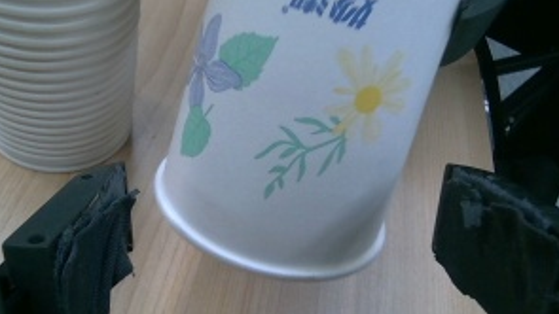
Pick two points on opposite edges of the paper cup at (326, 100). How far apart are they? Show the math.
Actual size ≈ 5.3 cm
Edge pixels: (194, 57), (414, 129)
Apparent size = sqrt((414 - 194)^2 + (129 - 57)^2) = 231 px
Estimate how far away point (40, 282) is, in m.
0.068
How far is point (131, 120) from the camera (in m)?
0.222
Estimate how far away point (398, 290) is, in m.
0.216
